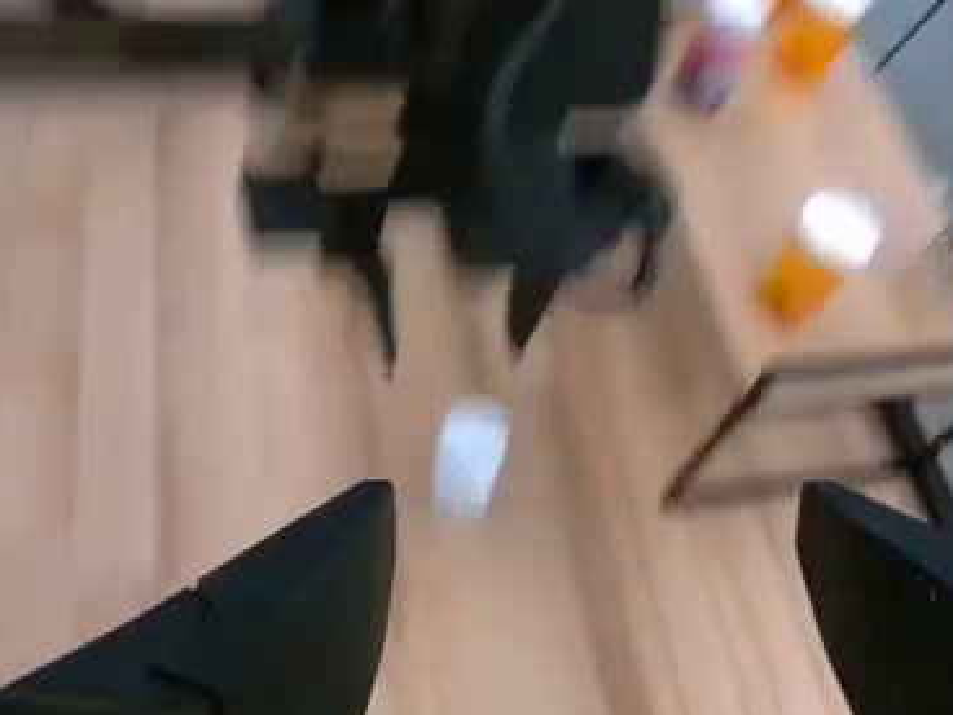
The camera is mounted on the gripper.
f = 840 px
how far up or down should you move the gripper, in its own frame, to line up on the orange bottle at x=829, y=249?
down 4.0 centimetres
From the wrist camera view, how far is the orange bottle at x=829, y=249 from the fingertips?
36.5 centimetres
